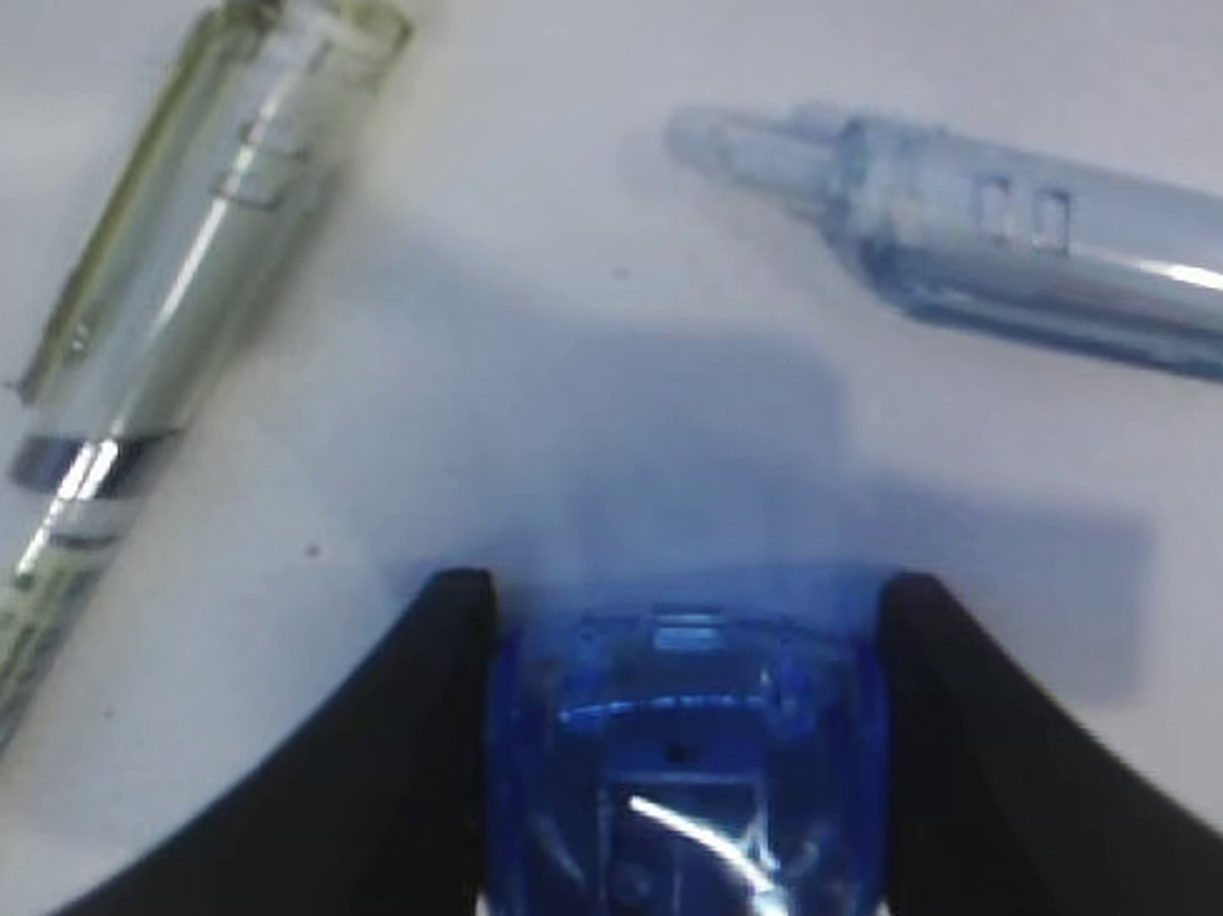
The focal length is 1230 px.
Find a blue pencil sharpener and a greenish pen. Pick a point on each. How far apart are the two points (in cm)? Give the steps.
Blue pencil sharpener: at (686, 782), depth ≈ 9.9 cm
Greenish pen: at (188, 256), depth ≈ 10.3 cm
Gap in the image plane ≈ 5.9 cm
Depth gap = 10.3 - 9.9 = 0.4 cm
Total distance = sqrt(gap in the image plane^2 + depth gap^2) = sqrt(5.9^2 + 0.4^2) = 5.9 cm
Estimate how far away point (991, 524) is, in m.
0.117
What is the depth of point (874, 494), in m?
0.117
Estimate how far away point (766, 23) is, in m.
0.105
